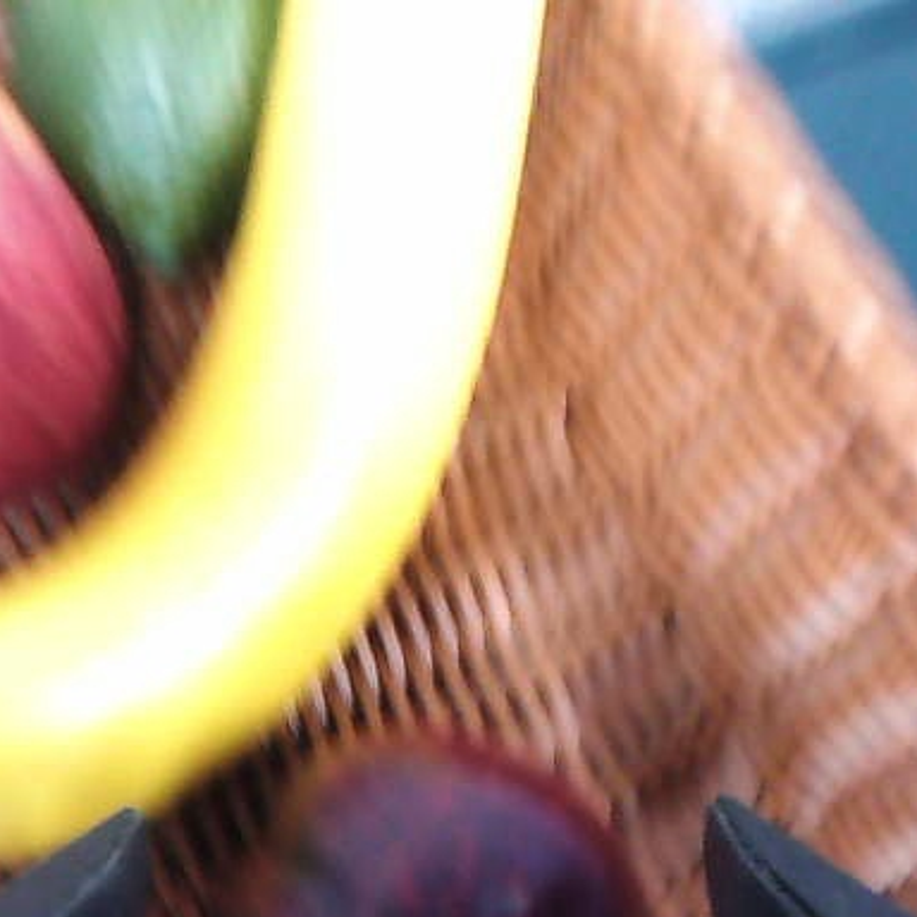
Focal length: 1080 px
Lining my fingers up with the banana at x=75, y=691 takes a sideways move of 0.05 m to the left.
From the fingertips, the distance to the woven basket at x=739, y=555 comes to 0.08 m.
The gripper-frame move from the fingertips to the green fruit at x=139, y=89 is 0.05 m to the left, 0.08 m up and 0.08 m forward.
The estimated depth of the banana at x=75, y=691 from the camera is 0.14 m.
